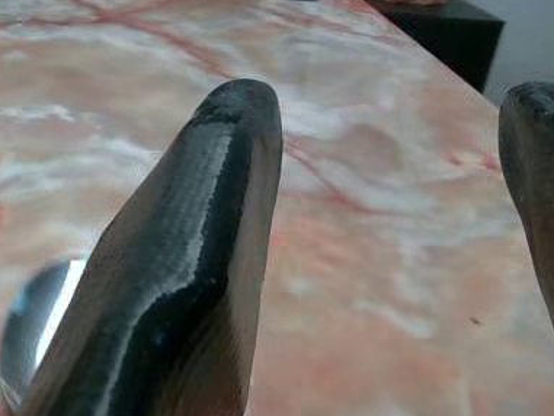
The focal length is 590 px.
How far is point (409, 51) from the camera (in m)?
0.569
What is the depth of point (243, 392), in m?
0.069
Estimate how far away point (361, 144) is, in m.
0.364
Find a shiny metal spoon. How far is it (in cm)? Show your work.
Pixel: (34, 317)
Endpoints: (0, 389), (60, 263)
Span in pixels = sqrt((60 - 0)^2 + (389 - 263)^2) = 140 px
Actual span ≈ 4.5 cm
Distance = focal length * actual span / span in pixels = 590 * 4.5 / 140 = 19.0 cm
